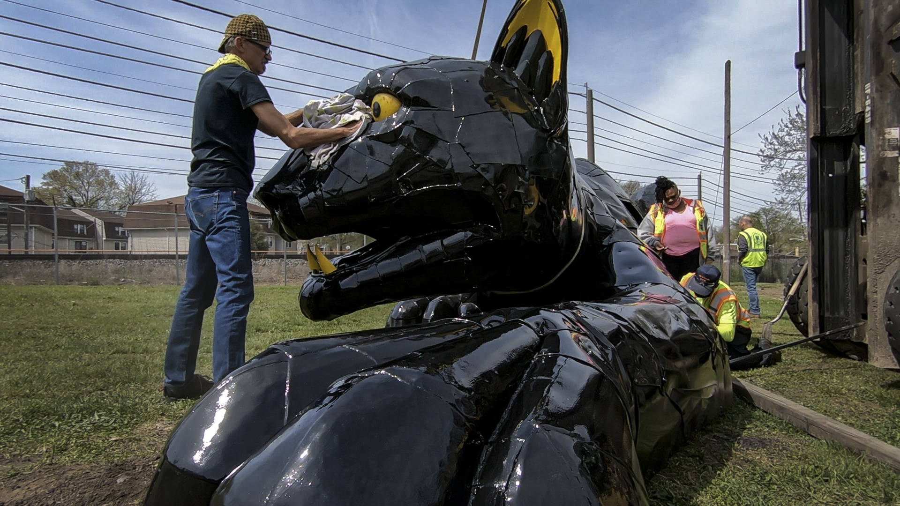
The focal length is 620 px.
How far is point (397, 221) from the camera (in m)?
2.036
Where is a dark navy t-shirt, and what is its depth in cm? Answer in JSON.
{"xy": [225, 128], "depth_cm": 307.1}
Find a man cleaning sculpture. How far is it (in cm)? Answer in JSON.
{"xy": [227, 204], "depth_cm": 305.9}
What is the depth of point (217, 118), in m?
3.057
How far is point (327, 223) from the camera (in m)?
2.040
